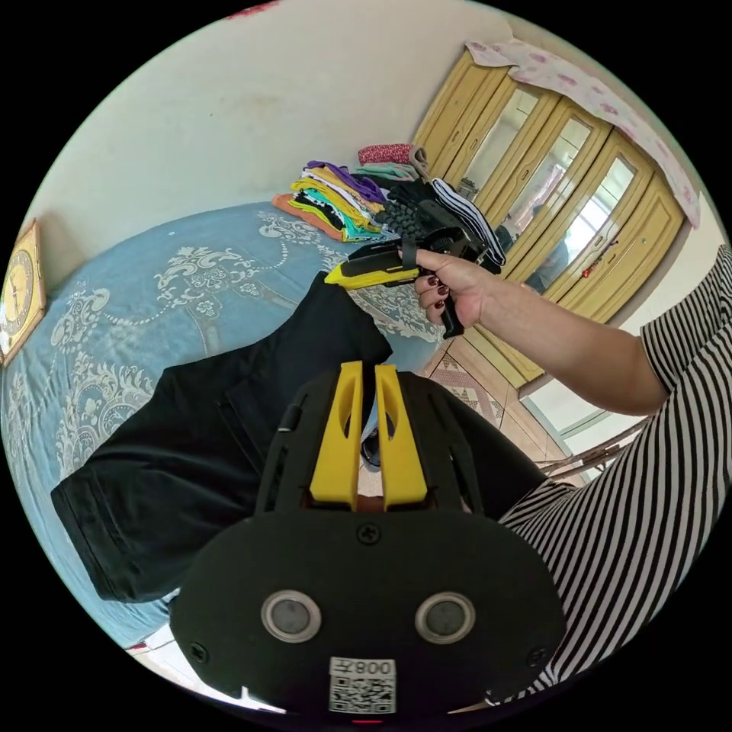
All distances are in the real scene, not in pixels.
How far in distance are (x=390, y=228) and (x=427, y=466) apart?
72.9cm

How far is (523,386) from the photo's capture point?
1.58 metres

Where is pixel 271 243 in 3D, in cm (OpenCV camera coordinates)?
(-30.9, -40.6, 55.7)

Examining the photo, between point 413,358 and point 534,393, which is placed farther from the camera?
point 534,393

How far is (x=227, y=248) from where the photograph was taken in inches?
18.87

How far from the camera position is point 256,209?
2.169 ft

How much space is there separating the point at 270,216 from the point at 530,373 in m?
2.00

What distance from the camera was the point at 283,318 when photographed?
417mm

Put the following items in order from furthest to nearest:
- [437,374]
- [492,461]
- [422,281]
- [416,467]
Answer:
[437,374], [492,461], [422,281], [416,467]

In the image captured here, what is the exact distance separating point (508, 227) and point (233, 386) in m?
1.68

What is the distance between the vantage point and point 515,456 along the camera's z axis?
295 millimetres

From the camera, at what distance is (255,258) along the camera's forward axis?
495 mm

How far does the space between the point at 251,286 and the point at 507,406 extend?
1744 millimetres

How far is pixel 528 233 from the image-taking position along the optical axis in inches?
38.58

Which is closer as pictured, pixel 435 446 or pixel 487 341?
pixel 435 446

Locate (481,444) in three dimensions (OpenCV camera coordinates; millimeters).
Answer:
(186, 118, 320)

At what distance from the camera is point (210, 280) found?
15.74 inches

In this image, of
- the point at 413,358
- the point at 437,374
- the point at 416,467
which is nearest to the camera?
the point at 416,467

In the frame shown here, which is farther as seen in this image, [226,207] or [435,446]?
[226,207]

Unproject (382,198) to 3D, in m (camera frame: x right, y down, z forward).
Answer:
(0.040, -0.593, 0.584)

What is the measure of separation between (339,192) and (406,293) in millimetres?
443

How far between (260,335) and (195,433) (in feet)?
0.70

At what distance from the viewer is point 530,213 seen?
0.90m
